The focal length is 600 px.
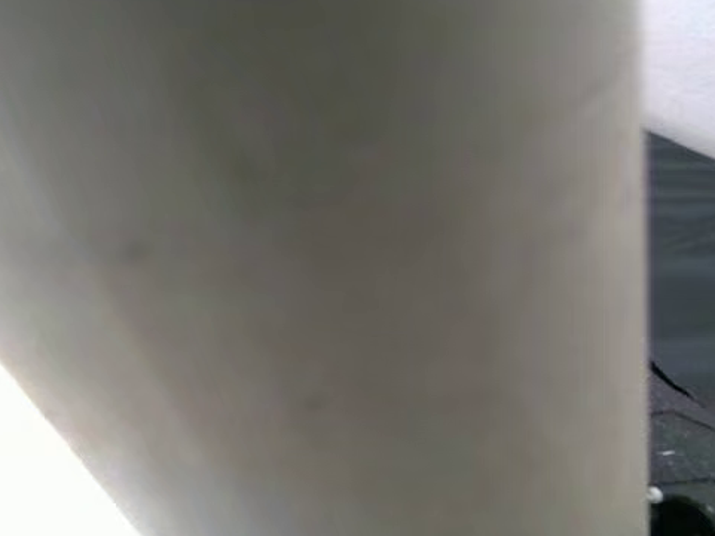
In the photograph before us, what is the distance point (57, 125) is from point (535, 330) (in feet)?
0.137

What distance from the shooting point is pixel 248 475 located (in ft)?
0.179

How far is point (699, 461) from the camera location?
6.4 centimetres

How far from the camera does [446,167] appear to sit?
0.047 m

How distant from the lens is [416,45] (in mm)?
44

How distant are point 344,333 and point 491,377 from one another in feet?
0.047

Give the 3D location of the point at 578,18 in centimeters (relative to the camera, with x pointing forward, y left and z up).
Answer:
(5.0, -1.9, 2.1)

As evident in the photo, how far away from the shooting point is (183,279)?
47 mm

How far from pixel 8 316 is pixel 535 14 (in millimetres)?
52

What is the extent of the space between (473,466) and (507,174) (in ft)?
0.089

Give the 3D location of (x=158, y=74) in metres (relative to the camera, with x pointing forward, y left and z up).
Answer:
(0.042, 0.014, 0.013)

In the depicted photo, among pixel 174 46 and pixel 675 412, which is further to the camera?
pixel 675 412

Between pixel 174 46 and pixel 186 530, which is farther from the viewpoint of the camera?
pixel 186 530

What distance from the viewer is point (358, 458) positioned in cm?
5.4

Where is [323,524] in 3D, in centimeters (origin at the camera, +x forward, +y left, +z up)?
(5.7, 0.3, -2.4)

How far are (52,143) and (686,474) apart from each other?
6.8 centimetres

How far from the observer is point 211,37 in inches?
1.63

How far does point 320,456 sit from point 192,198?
2.5 cm

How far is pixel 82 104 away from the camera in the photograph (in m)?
0.043

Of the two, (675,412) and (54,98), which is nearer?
(54,98)

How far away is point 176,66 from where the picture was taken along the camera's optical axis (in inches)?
1.65
